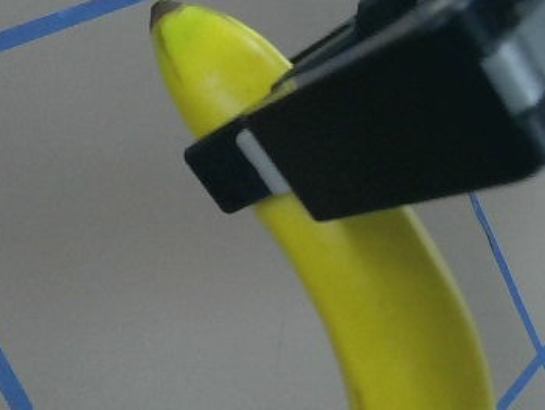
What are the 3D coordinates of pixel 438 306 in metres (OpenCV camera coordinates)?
(0.043, 0.026, 0.189)

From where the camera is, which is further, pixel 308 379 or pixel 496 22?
pixel 308 379

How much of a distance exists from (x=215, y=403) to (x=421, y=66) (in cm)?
35.1

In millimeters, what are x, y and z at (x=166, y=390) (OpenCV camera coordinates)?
(-60, 106, 408)

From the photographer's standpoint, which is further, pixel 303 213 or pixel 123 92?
pixel 123 92

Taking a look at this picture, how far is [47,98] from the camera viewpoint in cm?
39.3

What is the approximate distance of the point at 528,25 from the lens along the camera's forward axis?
0.347 feet

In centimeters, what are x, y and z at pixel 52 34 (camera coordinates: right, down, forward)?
(-12.4, -9.6, 40.0)

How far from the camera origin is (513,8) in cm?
10.7

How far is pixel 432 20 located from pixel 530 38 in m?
0.01

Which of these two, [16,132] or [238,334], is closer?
[16,132]

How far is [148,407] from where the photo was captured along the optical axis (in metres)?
0.40

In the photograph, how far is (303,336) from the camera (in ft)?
1.56

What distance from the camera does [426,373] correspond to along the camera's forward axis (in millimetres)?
188

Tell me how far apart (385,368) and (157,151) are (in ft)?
0.89

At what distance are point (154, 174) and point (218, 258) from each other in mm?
66

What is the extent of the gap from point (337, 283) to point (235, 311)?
0.26 metres

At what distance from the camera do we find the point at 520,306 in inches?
24.72

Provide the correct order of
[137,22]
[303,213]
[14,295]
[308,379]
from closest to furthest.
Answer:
[303,213], [14,295], [137,22], [308,379]

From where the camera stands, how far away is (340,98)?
12.2 centimetres

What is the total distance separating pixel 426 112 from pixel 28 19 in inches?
13.13

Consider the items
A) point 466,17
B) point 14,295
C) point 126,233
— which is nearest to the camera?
point 466,17

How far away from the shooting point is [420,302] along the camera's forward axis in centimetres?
18.8
